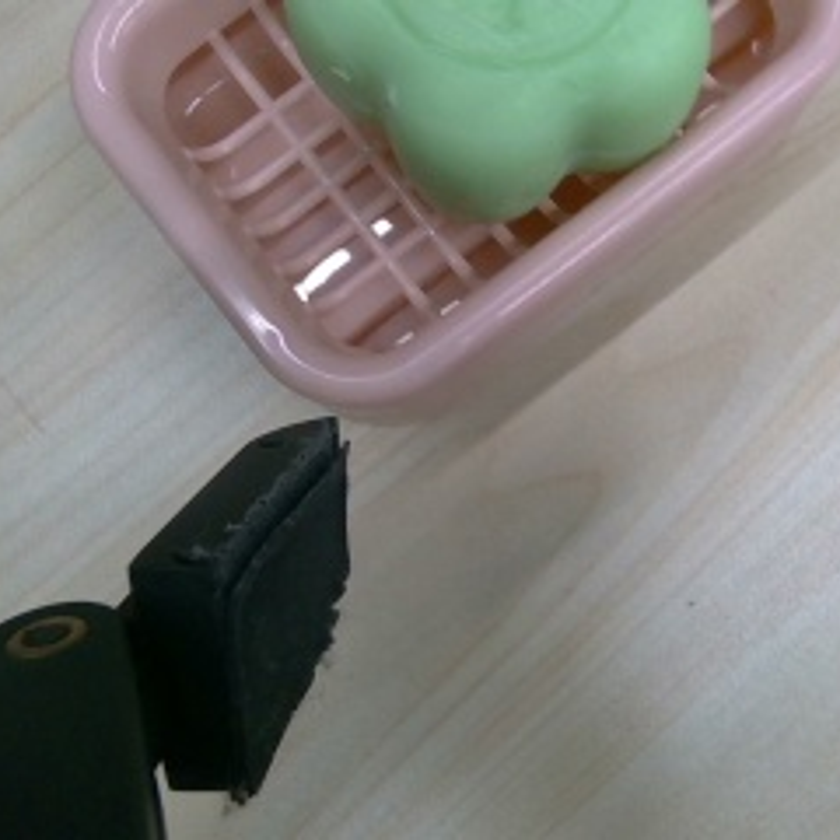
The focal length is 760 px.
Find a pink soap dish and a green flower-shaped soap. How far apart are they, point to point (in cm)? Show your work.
Pink soap dish: pixel (320, 330), depth ≈ 12.9 cm
Green flower-shaped soap: pixel (502, 89), depth ≈ 10.6 cm
Gap in the image plane ≈ 4.5 cm
Depth gap = 12.9 - 10.6 = 2.3 cm
Straight-line distance = √(gap in the image plane² + depth gap²) = √(4.5² + 2.3²) = 5.1 cm
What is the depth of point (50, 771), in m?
0.051
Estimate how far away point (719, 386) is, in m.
0.158
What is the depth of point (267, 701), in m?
0.073
